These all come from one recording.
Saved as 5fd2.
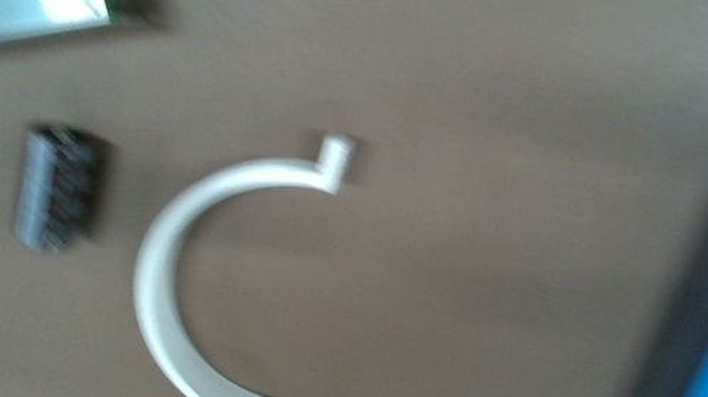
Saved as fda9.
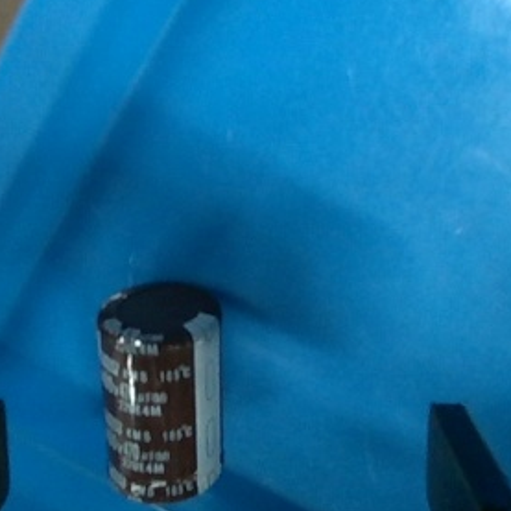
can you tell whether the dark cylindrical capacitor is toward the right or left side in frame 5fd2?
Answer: left
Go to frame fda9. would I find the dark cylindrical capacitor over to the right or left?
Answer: left
